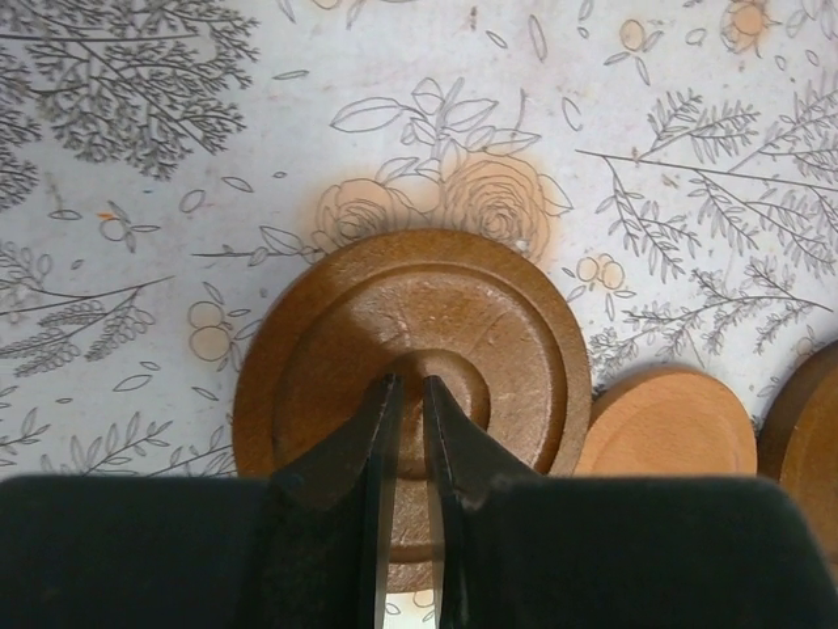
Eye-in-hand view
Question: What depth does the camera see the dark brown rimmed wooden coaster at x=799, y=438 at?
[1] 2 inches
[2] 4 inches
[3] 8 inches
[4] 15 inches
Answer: 3

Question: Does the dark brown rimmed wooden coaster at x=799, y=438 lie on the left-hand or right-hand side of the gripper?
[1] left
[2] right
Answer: 2

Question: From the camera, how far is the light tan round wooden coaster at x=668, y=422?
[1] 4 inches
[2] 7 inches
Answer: 2

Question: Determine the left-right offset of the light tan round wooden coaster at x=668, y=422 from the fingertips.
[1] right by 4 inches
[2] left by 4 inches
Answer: 1

